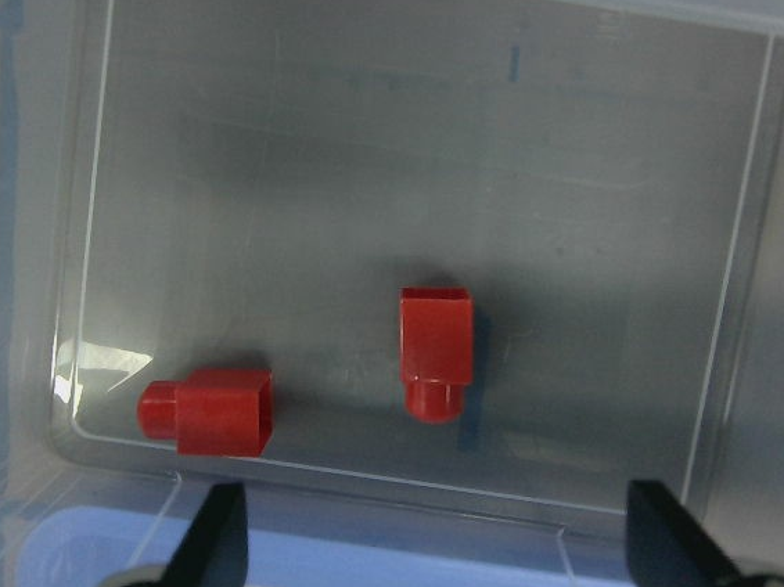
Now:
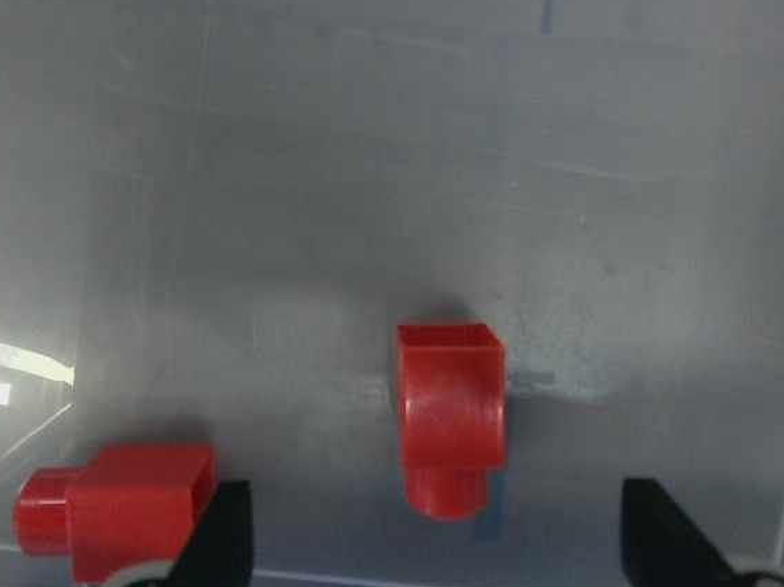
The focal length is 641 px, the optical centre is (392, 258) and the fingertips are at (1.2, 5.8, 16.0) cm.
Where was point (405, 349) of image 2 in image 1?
[404, 300]
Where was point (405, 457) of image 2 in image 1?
[403, 374]
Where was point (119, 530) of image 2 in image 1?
[211, 421]
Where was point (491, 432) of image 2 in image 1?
[464, 357]
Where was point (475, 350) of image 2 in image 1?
[454, 302]
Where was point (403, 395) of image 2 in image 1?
[402, 332]
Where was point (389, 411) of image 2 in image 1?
[396, 351]
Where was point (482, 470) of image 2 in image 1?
[458, 385]
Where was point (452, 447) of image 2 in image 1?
[435, 367]
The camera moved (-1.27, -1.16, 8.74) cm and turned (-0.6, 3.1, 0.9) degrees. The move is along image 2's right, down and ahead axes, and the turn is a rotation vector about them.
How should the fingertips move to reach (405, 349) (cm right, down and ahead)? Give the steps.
Match in image 1: (404, 300)
Lens distortion: small
Without the rotation = (404, 300) rotated by (0.6, -3.1, -0.9) degrees = (370, 293)
Disparity in y = 293 - 349 = -56 px
Pixels from centre = 293 - 258 = 35 px
Depth = (focal length * move down - pixels from centre * move ahead) / disparity = (641 * (-1.16) - 35 * 8.74) / (-56) = (-743.56 - 305.9) / (-56) = -1049.46 / (-56) = 18.7 cm
Right of the camera = (x - centre x) * depth / focal length = (405 - 392) * 18.7 / 641 = 0.4 cm
Down from the camera = (y - centre y) * depth / focal length = (349 - 258) * 18.7 / 641 = 2.7 cm
From the fingertips = (right, down, depth) - fingertips = (0.4, 2.7, 18.7) - (1.2, 5.8, 16.0) = (-0.8, -3.1, 2.7) cm
Would the fingertips close on that exact spot? no
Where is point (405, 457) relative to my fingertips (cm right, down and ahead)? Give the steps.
Match in image 1: (403, 374)
Lens distortion: small
Without the rotation = (403, 374) rotated by (0.6, -3.1, -0.9) degrees = (370, 367)
Disparity in y = 367 - 457 = -90 px
Pixels from centre = 367 - 258 = 109 px
Depth = (focal length * move down - pixels from centre * move ahead) / disparity = (641 * (-1.16) - 109 * 8.74) / (-90) = (-743.56 - 952.66) / (-90) = -1696.22 / (-90) = 18.8 cm
Right of the camera = (x - centre x) * depth / focal length = (405 - 392) * 18.8 / 641 = 0.4 cm
Down from the camera = (y - centre y) * depth / focal length = (457 - 258) * 18.8 / 641 = 5.8 cm
From the fingertips = (right, down, depth) - fingertips = (0.4, 5.8, 18.8) - (1.2, 5.8, 16.0) = (-0.8, 0.0, 2.8) cm
Would the fingertips close on that exact spot? no
